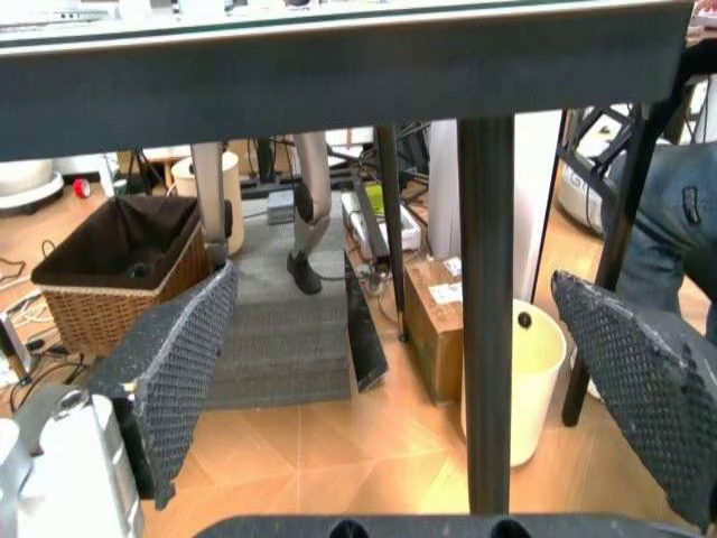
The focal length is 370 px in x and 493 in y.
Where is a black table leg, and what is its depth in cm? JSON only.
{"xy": [486, 140], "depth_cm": 27.7}
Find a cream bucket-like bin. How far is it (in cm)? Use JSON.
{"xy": [539, 344], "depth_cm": 93.0}
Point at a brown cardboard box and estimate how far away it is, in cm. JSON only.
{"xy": [434, 325], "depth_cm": 99.6}
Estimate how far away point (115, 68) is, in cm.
19.0
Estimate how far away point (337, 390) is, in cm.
110.1
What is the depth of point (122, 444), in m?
0.072
